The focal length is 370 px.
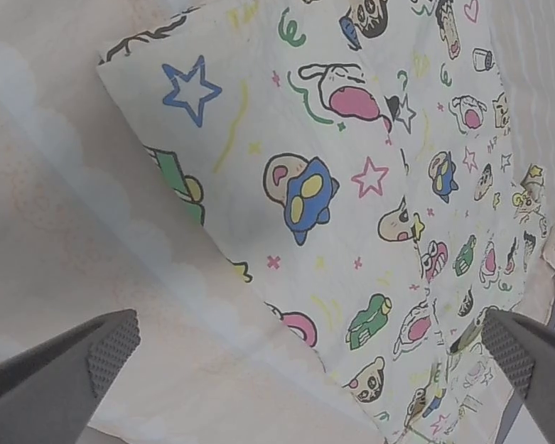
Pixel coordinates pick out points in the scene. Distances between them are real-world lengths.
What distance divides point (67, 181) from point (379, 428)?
13.38 inches

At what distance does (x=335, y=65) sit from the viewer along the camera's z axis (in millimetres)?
181

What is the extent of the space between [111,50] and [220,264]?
110 millimetres

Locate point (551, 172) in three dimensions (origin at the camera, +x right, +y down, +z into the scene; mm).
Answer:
(506, -71, 573)

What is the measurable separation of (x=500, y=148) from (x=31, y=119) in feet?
1.41

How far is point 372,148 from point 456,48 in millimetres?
161

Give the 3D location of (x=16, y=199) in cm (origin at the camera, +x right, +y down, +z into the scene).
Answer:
(-9.7, -0.4, 12.3)

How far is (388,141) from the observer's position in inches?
8.25

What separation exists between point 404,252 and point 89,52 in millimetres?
234

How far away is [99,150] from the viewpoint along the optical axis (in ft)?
0.45

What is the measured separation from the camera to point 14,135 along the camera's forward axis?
0.12m

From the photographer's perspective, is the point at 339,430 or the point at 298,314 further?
the point at 339,430

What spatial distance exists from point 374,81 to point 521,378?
0.17 metres

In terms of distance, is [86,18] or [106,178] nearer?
[86,18]

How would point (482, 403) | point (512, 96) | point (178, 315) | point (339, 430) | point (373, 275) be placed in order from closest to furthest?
point (178, 315) → point (373, 275) → point (339, 430) → point (512, 96) → point (482, 403)

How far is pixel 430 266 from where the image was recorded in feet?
1.02

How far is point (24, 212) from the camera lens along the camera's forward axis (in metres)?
0.12

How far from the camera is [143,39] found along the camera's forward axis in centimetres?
11.5

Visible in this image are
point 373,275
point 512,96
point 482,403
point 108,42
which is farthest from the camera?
point 482,403

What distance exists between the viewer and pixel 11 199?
0.12 meters

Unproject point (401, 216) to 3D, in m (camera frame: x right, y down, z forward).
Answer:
(0.083, -0.002, 0.242)

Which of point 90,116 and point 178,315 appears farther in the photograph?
point 178,315

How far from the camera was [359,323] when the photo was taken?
25.7 centimetres
